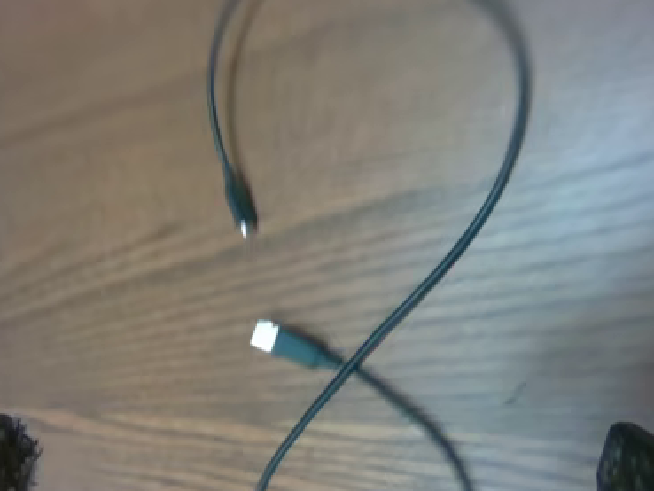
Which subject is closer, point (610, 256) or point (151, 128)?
point (610, 256)

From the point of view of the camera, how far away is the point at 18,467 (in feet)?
0.293

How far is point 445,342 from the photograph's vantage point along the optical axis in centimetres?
28.3

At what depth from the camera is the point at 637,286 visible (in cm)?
24.6

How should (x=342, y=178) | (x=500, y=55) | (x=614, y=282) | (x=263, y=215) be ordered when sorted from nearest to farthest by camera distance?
(x=614, y=282), (x=500, y=55), (x=342, y=178), (x=263, y=215)

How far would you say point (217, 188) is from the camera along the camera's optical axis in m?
0.349

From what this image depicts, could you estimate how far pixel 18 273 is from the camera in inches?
16.99

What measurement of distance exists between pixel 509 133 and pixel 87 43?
30.2cm

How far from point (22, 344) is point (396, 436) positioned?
0.971 ft

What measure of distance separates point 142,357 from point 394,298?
17.8 centimetres

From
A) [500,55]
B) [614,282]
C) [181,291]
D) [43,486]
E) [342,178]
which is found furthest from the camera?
[43,486]

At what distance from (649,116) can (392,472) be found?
0.206 meters

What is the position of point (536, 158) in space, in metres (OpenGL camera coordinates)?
(0.097, 0.040, -0.266)

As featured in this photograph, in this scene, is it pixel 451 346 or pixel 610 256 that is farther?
pixel 451 346

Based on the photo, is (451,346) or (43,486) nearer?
(451,346)

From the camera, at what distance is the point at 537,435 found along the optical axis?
0.861ft

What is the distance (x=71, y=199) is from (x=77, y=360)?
0.373 ft

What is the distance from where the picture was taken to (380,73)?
302mm

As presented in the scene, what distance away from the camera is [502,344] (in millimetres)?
270

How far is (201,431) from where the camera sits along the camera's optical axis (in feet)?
1.148

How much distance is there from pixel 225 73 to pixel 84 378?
0.229 m

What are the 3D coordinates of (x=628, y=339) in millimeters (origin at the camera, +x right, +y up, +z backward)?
(129, -40, -247)

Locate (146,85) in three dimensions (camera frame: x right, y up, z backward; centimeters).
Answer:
(-11.9, 10.5, -37.7)
